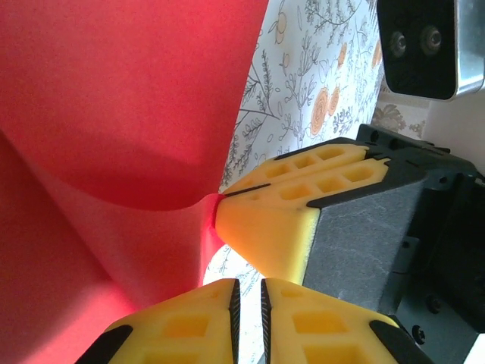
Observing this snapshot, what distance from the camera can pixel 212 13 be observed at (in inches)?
3.81

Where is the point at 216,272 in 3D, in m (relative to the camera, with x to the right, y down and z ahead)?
(-0.015, 0.048, 0.157)

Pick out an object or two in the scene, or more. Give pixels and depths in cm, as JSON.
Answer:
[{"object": "paper", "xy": [114, 114], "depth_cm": 7.6}]

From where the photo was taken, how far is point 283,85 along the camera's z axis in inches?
6.34

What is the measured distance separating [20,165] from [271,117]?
0.12 meters

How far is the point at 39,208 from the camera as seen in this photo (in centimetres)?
6.7

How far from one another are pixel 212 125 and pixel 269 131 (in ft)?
0.19

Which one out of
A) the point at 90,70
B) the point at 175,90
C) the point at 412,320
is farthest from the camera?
the point at 412,320

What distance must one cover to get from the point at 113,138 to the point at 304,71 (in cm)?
14.0

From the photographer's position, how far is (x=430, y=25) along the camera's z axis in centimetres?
10.1

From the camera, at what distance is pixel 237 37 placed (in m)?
0.11

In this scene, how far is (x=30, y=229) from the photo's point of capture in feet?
0.22

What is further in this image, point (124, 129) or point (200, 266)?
point (200, 266)

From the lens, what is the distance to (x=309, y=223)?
0.294 ft

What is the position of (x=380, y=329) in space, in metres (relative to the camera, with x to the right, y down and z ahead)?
(0.028, 0.030, 0.060)

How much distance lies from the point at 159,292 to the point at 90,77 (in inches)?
2.75

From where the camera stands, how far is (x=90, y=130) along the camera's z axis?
0.07 m

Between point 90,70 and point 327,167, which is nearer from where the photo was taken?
point 90,70
